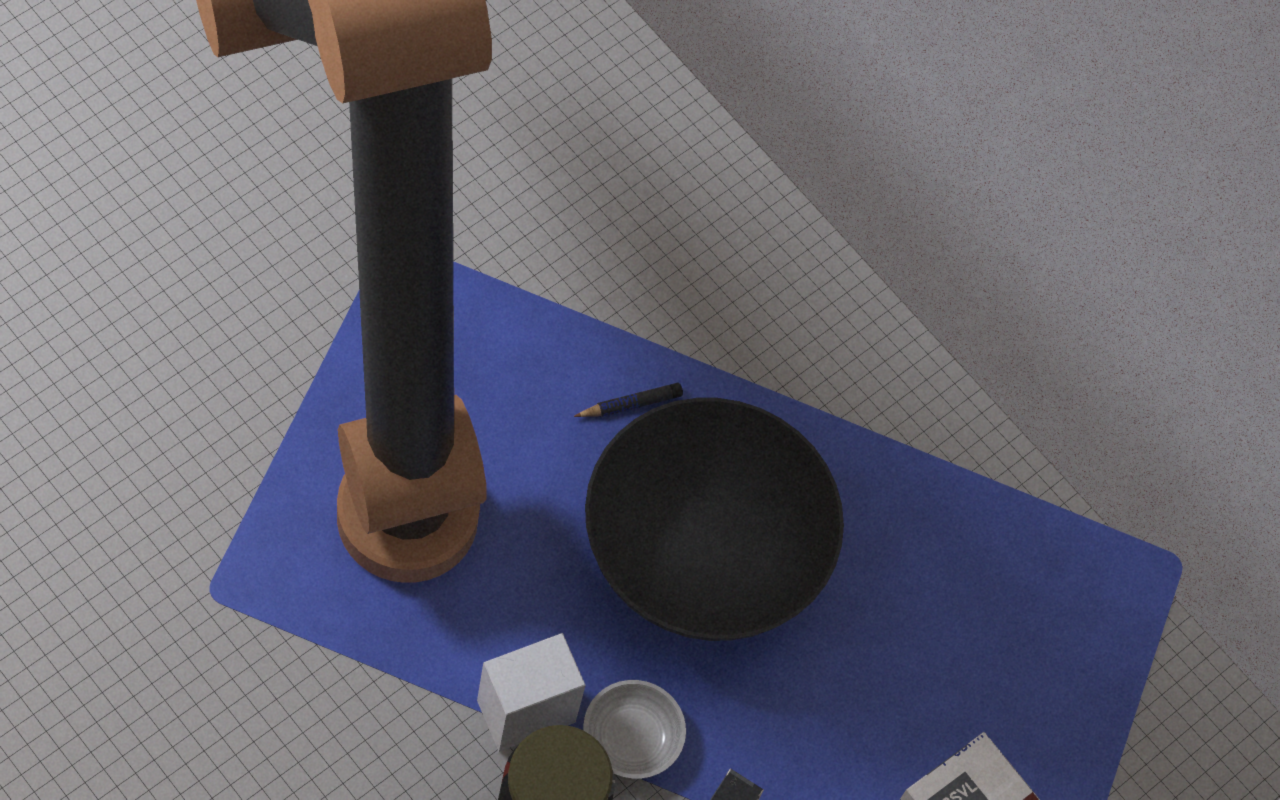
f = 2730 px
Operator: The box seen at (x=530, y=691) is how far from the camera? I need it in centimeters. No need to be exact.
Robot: 196 cm
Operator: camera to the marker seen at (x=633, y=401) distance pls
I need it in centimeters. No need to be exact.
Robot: 216 cm
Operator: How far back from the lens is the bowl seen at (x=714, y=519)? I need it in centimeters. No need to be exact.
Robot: 213 cm
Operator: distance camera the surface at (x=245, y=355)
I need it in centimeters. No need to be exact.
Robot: 215 cm
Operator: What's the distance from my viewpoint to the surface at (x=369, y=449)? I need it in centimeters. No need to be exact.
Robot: 197 cm
